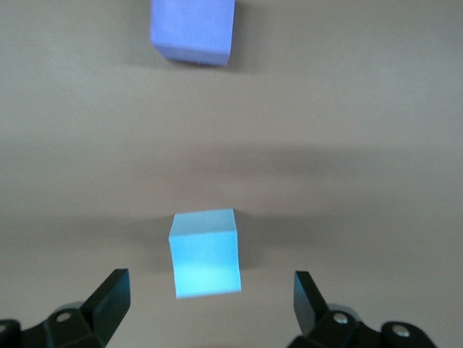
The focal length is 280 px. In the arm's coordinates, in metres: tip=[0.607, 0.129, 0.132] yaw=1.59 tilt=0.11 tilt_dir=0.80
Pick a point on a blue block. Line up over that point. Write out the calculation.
Blue block: at (205, 250)
Where the gripper would land: (211, 206)
Offset right in the image ≈ -0.006 m
Offset up in the image ≈ -0.022 m
Image right, in the arm's axes = (cos(yaw), sin(yaw)) = (cos(1.59), sin(1.59)) = (-0.019, 1.000)
Image up, in the arm's axes = (-sin(yaw), cos(yaw)) = (-1.000, -0.019)
Move = offset right · image right + offset up · image up = -0.006 · (-0.019, 1.000) + (-0.022) · (-1.000, -0.019) = (0.022, -0.006) m
Goal = tip + move = (0.607, 0.129) + (0.022, -0.006) = (0.629, 0.123) m
Length of the move = √(0.022² + (-0.006)²) = 0.023 m
Already lined up (within 0.02 m)? 0.023 ≥ 0.02, so no
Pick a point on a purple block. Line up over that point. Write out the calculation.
Purple block: at (192, 30)
Where the gripper would land: (211, 206)
Offset right in the image ≈ -0.011 m
Offset up in the image ≈ 0.156 m
Image right, in the arm's axes = (cos(yaw), sin(yaw)) = (cos(1.59), sin(1.59)) = (-0.019, 1.000)
Image up, in the arm's axes = (-sin(yaw), cos(yaw)) = (-1.000, -0.019)
Move = offset right · image right + offset up · image up = -0.011 · (-0.019, 1.000) + 0.156 · (-1.000, -0.019) = (-0.156, -0.014) m
Goal = tip + move = (0.607, 0.129) + (-0.156, -0.014) = (0.451, 0.115) m
Length of the move = √((-0.156)² + (-0.014)²) = 0.157 m
Already lined up (within 0.02 m)? 0.157 ≥ 0.02, so no
